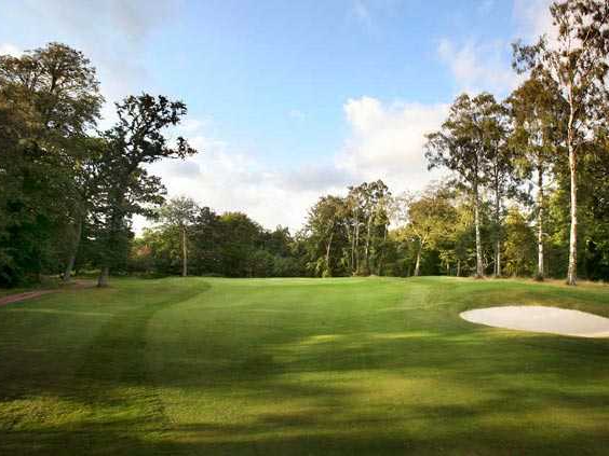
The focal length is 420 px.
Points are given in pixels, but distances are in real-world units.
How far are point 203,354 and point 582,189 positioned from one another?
139ft

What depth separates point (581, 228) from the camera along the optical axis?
38795 mm

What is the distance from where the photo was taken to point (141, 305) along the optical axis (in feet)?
58.7

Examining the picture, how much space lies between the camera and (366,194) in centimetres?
6764

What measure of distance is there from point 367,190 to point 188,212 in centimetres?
2851

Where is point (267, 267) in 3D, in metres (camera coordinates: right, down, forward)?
(-6.08, 6.53, 67.83)

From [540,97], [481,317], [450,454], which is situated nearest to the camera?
[450,454]

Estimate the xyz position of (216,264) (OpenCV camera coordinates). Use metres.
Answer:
(-12.85, 5.36, 60.56)

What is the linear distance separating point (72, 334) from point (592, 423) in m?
10.8

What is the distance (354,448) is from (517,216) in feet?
139

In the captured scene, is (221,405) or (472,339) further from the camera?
(472,339)

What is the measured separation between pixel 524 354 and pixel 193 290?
66.8 ft

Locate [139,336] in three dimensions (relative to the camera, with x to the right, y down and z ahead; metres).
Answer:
(-4.06, 2.69, 10.20)

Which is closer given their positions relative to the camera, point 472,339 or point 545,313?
point 472,339

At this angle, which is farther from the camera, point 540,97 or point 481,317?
point 540,97

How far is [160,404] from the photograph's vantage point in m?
5.79

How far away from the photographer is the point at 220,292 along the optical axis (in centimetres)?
2360

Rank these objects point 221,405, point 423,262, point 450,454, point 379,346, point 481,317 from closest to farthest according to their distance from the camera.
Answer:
point 450,454, point 221,405, point 379,346, point 481,317, point 423,262

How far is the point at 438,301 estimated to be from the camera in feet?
55.1

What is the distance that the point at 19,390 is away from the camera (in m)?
6.37

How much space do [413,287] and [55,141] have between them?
916 inches

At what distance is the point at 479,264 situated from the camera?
33.4 m

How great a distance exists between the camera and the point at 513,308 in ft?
48.8
